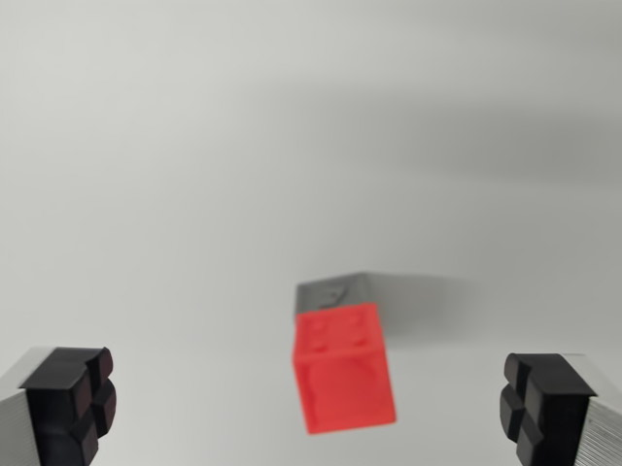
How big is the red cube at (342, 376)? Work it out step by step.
Real span ≈ 7.4 cm
Edge pixels: (331, 309), (351, 428)
Span in pixels = √((351 - 331)² + (428 - 309)²) = 121 px
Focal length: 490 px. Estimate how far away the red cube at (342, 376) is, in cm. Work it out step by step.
Depth = focal length · real span / span in pixels = 490 · 7.4 / 121 = 30.0 cm
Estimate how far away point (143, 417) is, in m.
0.425
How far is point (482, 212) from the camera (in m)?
0.362
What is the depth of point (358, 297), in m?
0.344
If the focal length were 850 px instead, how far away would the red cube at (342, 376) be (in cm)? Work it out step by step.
Depth = focal length · real span / span in pixels = 850 · 7.4 / 121 = 52.0 cm
